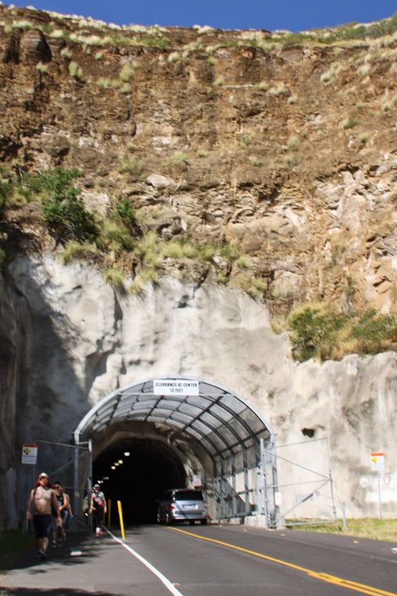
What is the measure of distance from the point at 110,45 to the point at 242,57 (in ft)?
22.7

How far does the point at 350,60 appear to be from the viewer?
3865 cm

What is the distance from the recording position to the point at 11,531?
20960mm

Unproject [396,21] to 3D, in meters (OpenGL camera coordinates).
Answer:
(11.37, 15.85, -43.74)

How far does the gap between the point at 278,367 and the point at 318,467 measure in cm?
488

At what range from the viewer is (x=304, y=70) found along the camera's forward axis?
39.3 meters

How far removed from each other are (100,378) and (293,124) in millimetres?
16249

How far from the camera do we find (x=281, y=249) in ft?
114

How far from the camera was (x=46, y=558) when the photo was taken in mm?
15270

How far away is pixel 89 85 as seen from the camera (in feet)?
125

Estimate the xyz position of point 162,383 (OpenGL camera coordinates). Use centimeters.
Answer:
(-128, -304, -2792)

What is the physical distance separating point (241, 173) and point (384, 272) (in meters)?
8.64

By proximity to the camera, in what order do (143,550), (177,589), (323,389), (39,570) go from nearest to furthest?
(177,589), (39,570), (143,550), (323,389)

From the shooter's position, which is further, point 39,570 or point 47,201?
point 47,201

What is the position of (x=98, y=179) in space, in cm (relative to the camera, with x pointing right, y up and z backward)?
(-460, 542, -3519)

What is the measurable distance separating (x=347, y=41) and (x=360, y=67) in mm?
5591

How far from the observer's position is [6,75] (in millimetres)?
36495

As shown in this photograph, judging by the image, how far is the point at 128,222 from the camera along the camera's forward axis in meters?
33.9

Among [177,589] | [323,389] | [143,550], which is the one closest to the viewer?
[177,589]

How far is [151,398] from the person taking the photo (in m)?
32.2

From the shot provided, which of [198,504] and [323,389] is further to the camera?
[198,504]

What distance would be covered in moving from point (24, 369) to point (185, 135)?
14928mm
